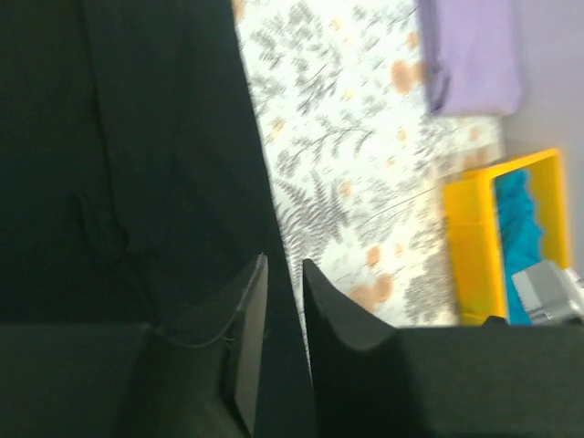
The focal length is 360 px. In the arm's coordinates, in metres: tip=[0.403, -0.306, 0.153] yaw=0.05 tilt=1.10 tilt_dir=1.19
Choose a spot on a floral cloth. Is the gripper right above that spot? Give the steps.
Floral cloth: at (359, 159)
Going straight down, the gripper lands at: (169, 256)
Gap right in the image ≈ 0.196 m
Gap up in the image ≈ 0.097 m
Image right, in the arm's axes = (cos(yaw), sin(yaw)) = (cos(0.05), sin(0.05)) = (0.999, 0.050)
Image up, in the arm's axes = (-sin(yaw), cos(yaw)) = (-0.050, 0.999)
Move = gap right × image right + gap up × image up = 0.196 × (0.999, 0.050) + 0.097 × (-0.050, 0.999) = (0.191, 0.107) m
Goal = tip + move = (0.403, -0.306) + (0.191, 0.107) = (0.594, -0.199) m
Distance to move = √(0.191² + 0.107²) = 0.219 m
Lined up (within 0.02 m)? 0.219 ≥ 0.02, so no
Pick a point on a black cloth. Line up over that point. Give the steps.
Black cloth: at (137, 205)
Going straight down, the gripper lands at: (169, 256)
Gap right in the image ≈ -0.022 m
Gap up in the image ≈ 0.034 m
Image right, in the arm's axes = (cos(yaw), sin(yaw)) = (cos(0.05), sin(0.05)) = (0.999, 0.050)
Image up, in the arm's axes = (-sin(yaw), cos(yaw)) = (-0.050, 0.999)
Move = gap right × image right + gap up × image up = -0.022 × (0.999, 0.050) + 0.034 × (-0.050, 0.999) = (-0.024, 0.033) m
Goal = tip + move = (0.403, -0.306) + (-0.024, 0.033) = (0.379, -0.273) m
Distance to move = √((-0.024)² + 0.033²) = 0.041 m
Lined up already (within 0.02 m)? 0.041 ≥ 0.02, so no
